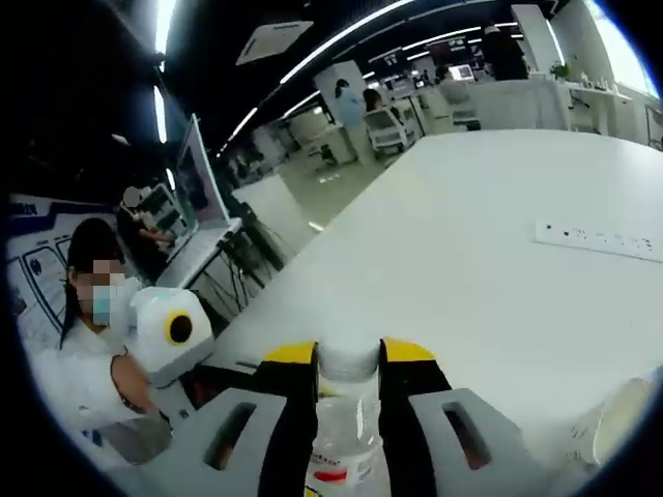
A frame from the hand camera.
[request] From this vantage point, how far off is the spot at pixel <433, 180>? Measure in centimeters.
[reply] about 49.7 centimeters
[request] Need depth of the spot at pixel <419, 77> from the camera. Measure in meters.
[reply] about 2.539 meters
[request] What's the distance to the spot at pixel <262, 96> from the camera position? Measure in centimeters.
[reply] about 410.5 centimeters
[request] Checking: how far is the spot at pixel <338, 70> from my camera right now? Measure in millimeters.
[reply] about 3930 millimeters
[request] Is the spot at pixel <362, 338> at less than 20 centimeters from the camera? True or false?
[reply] true
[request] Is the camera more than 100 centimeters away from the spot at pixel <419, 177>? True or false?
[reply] false
